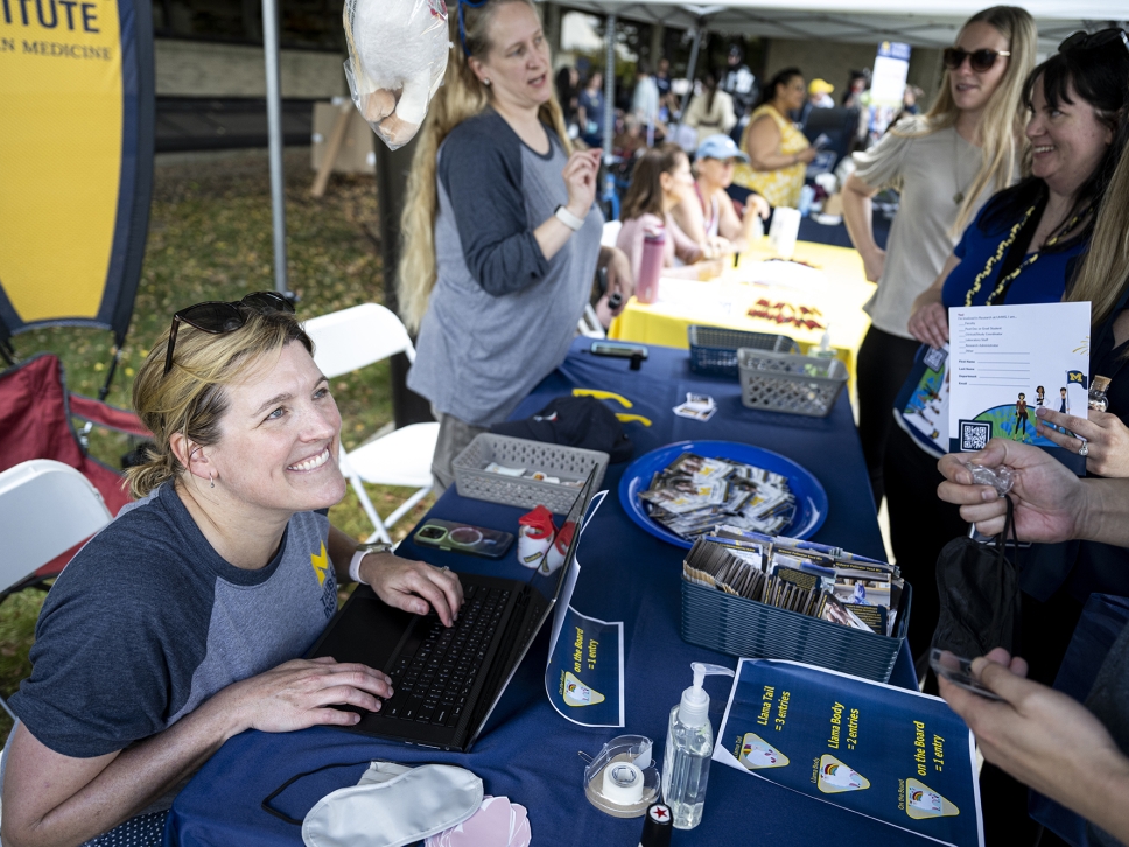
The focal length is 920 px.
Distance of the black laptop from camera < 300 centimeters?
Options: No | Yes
Yes
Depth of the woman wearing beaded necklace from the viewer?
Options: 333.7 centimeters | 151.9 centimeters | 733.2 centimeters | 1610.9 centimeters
151.9 centimeters
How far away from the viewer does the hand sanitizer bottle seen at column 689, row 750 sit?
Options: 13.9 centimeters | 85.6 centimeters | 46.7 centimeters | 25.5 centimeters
85.6 centimeters
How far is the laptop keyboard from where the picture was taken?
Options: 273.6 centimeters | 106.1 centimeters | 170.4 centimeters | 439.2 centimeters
106.1 centimeters
